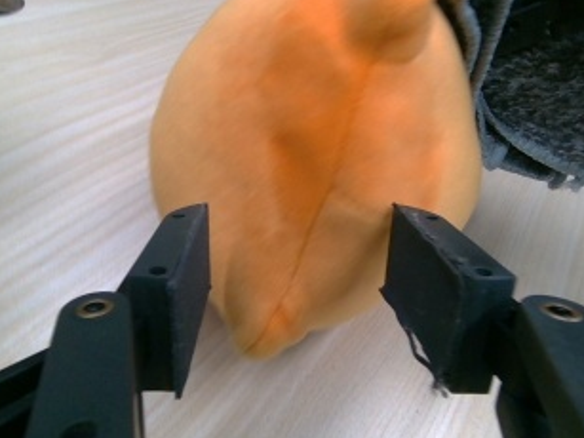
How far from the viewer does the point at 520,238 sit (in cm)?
25.5

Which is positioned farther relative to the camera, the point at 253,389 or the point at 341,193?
the point at 253,389

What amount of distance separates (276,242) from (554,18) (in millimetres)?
118

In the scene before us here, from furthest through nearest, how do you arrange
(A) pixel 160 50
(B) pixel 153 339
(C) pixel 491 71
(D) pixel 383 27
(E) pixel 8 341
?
(A) pixel 160 50 > (C) pixel 491 71 > (E) pixel 8 341 > (D) pixel 383 27 > (B) pixel 153 339

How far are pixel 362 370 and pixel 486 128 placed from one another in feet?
0.36

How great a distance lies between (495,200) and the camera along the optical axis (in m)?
0.28

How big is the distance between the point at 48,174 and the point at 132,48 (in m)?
0.14

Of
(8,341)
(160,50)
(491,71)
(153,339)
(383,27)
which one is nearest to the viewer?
(153,339)

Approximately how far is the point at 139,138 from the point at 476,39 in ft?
0.56

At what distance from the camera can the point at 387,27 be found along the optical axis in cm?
10.5

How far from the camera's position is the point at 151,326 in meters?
0.07

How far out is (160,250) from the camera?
0.08 m

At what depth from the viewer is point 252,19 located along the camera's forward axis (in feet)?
0.37

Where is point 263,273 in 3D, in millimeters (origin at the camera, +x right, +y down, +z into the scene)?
(-9, 16, 122)

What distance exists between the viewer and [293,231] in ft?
0.39

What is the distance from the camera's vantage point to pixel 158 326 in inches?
2.81

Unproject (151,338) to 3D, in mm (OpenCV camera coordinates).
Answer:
(-25, 21, 72)

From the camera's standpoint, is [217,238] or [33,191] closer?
[217,238]

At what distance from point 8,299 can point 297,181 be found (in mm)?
120

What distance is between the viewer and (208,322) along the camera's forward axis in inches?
6.53

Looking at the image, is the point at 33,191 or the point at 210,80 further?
the point at 33,191

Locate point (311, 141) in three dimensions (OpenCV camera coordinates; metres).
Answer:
(0.005, -0.021, 0.113)
